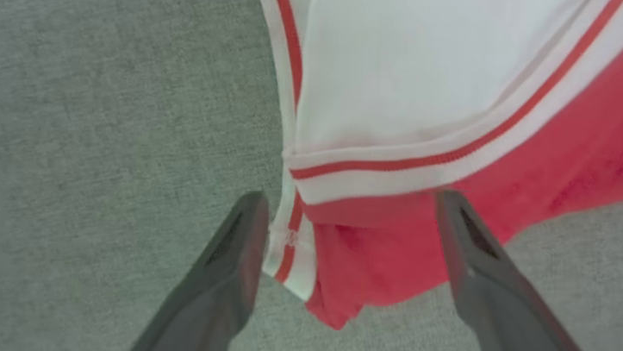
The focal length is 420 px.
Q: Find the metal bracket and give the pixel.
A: I can't spot any metal bracket.
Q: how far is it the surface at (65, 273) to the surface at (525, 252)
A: Straight line: 16.6 cm.
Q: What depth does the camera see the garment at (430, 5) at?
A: It's about 11.9 cm away.
